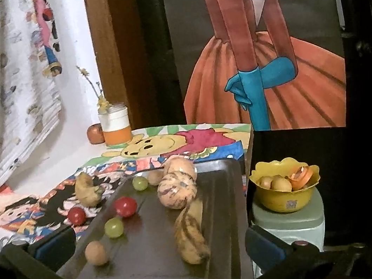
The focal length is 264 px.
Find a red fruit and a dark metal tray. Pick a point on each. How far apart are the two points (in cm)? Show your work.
Red fruit: at (126, 206), depth ≈ 36.1 cm
Dark metal tray: at (231, 203), depth ≈ 33.0 cm
Gap in the image plane ≈ 13.9 cm
Depth gap = 36.1 − 33.0 = 3.1 cm
Straight-line distance = √(gap in the image plane² + depth gap²) = √(13.9² + 3.1²) = 14.2 cm
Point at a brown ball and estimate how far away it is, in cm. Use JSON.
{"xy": [95, 134], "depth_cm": 75.4}
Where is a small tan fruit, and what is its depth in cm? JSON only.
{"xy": [96, 252], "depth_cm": 27.4}
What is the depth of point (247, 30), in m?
0.750
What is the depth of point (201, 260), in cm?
23.5
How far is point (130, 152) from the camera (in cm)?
64.2
